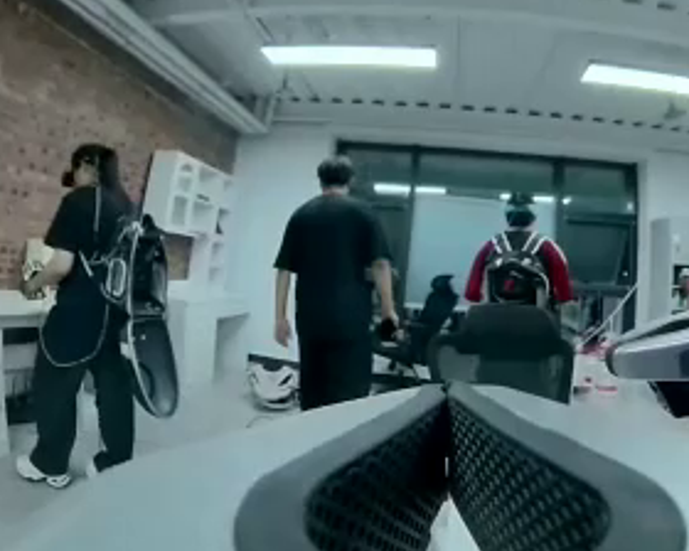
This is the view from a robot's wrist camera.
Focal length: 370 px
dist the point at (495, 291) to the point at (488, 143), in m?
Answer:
About 2.455 m.
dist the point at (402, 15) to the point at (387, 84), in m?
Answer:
About 1.131 m.
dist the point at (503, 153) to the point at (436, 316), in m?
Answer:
About 2.030 m.
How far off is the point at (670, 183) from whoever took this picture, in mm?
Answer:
Roughly 3007 mm from the viewpoint.
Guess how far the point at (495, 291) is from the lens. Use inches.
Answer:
The camera is 75.3 in from the point at (495, 291).
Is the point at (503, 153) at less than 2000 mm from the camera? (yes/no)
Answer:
no
